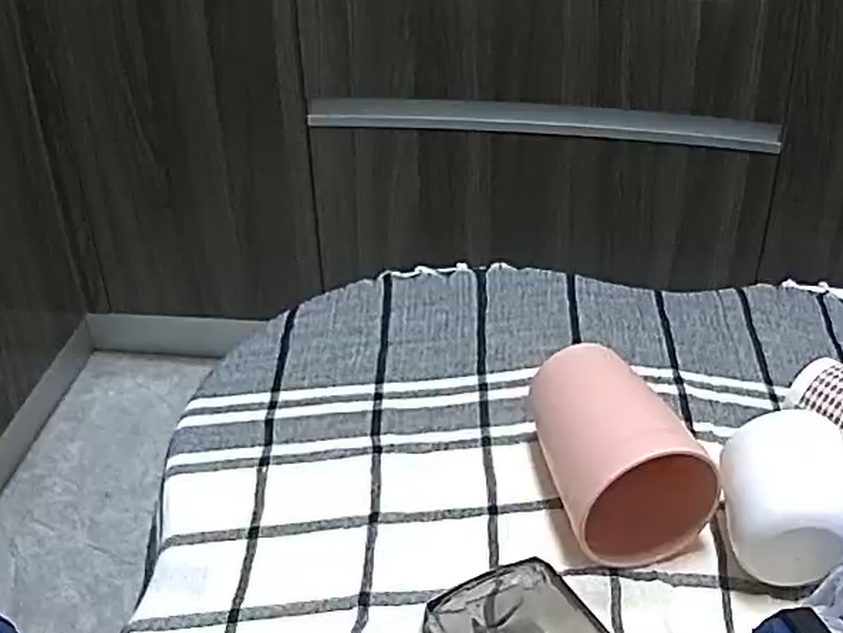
**If the robot picked up the white cup near (788, 499), which horizontal direction would it need to carry it to reach the pink cup near (624, 457)?**
left

**Is the pink cup near (624, 457) narrow enough to fit between fingers that open to 100 millimetres? (Y/N)**
Y

